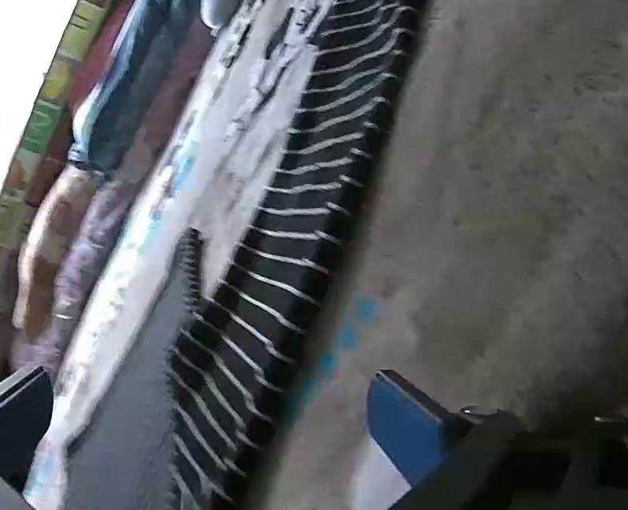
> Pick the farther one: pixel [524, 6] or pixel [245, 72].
Pixel [245, 72]
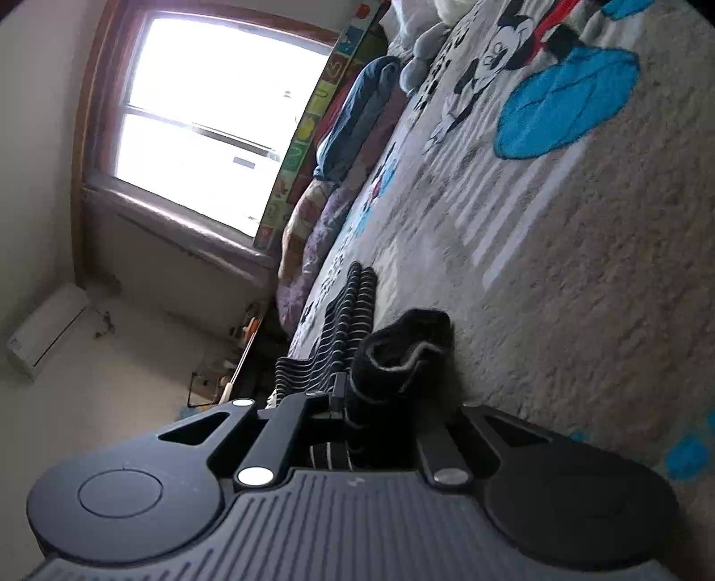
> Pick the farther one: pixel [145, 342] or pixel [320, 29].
Pixel [145, 342]
